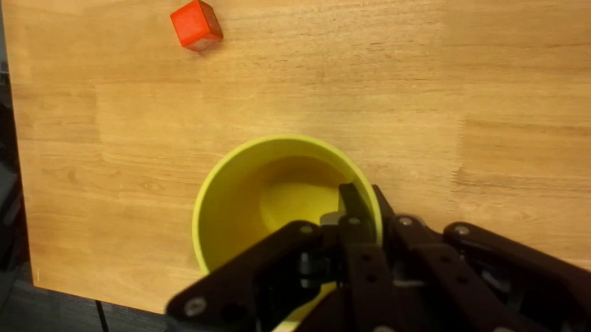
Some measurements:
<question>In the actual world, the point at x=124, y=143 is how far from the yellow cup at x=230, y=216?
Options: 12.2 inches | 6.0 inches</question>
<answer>12.2 inches</answer>
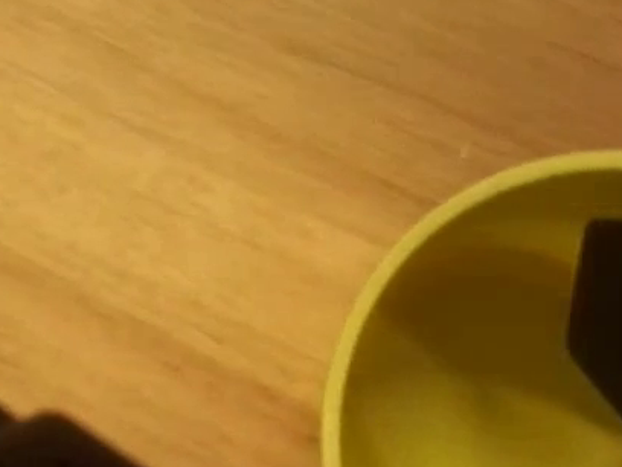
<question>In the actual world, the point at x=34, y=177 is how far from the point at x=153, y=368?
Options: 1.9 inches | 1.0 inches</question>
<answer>1.9 inches</answer>
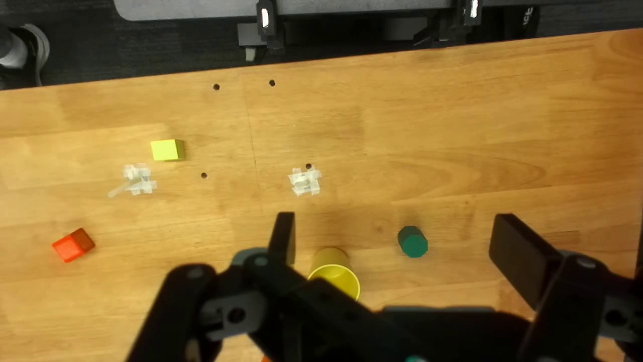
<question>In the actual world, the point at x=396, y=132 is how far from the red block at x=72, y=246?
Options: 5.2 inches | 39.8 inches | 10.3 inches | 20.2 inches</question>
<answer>20.2 inches</answer>
